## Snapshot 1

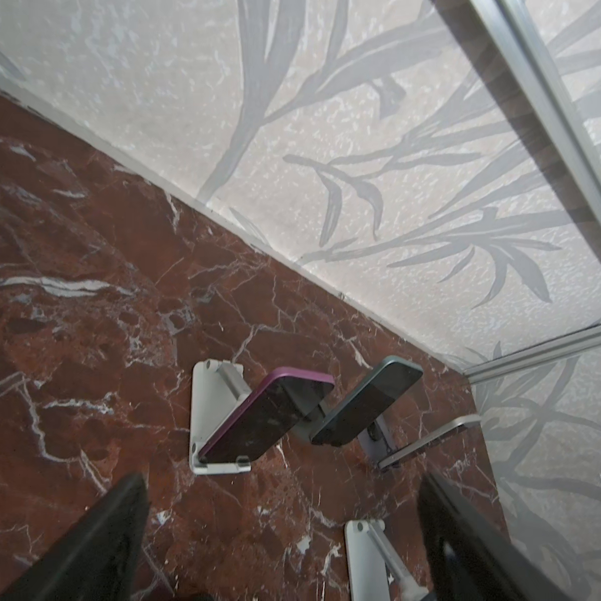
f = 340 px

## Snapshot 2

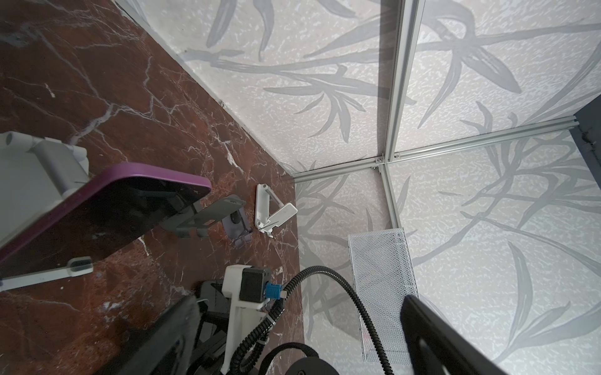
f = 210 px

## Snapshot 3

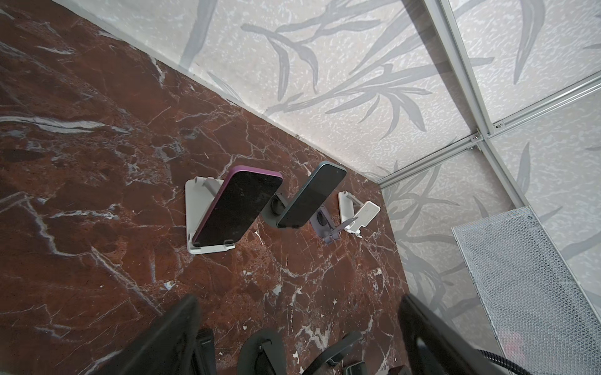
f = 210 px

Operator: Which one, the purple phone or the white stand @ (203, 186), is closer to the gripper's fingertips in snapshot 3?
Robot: purple phone
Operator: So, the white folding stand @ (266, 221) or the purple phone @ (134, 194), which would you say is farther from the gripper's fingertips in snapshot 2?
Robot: white folding stand
